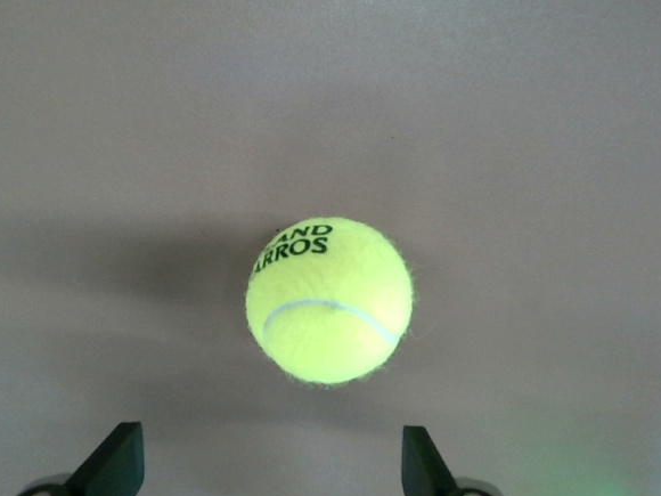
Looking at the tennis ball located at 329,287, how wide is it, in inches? 2.5 inches.
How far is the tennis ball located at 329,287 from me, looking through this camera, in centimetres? 15.3 centimetres.
